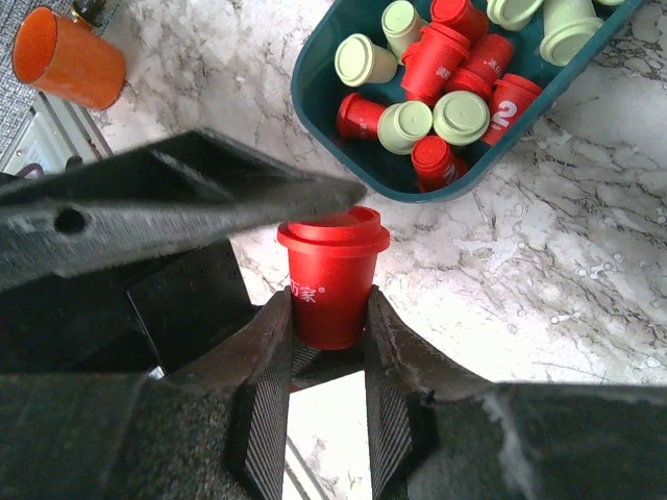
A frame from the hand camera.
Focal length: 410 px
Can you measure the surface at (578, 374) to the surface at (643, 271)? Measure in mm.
76 mm.

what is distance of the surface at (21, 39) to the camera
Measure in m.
0.444 m.

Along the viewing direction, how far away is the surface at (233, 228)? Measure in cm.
11.5 cm.

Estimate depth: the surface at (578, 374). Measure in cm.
26.2 cm.

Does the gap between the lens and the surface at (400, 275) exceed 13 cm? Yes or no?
Yes.

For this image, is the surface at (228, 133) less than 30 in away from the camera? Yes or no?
Yes.

